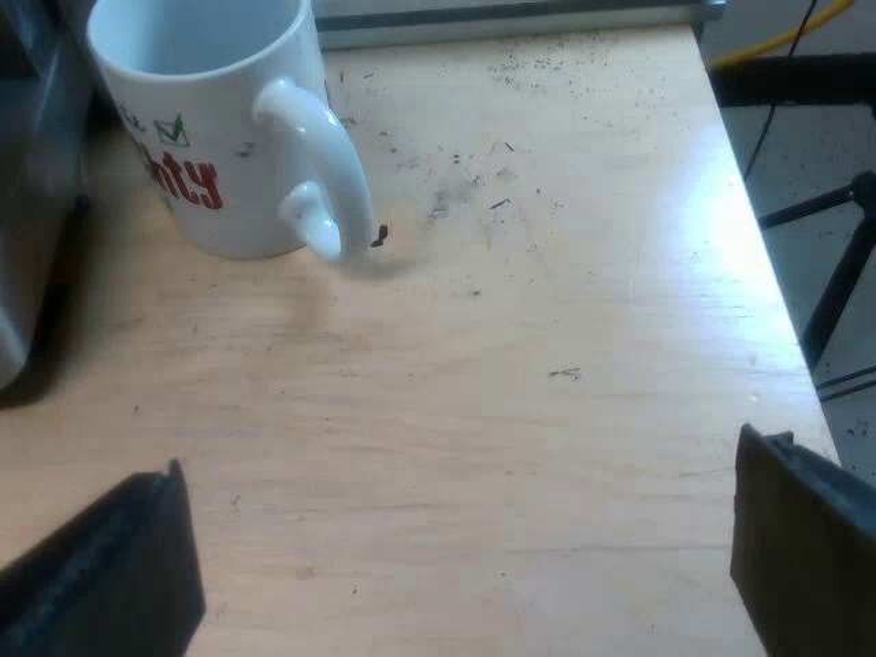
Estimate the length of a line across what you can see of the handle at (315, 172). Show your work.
Actual size ≈ 7.1 cm
Edge pixels: (291, 79), (339, 262)
Size in pixels = sqrt((339 - 291)^2 + (262 - 79)^2) = 189 px
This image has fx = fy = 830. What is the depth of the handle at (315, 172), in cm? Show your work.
Depth = focal length * actual size / size in pixels = 830 * 7.1 / 189 = 31.2 cm
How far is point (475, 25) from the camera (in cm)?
42.0
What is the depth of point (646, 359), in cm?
31.8
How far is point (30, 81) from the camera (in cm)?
35.1
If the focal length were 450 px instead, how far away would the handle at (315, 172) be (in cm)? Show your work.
Depth = focal length * actual size / size in pixels = 450 * 7.1 / 189 = 16.9 cm
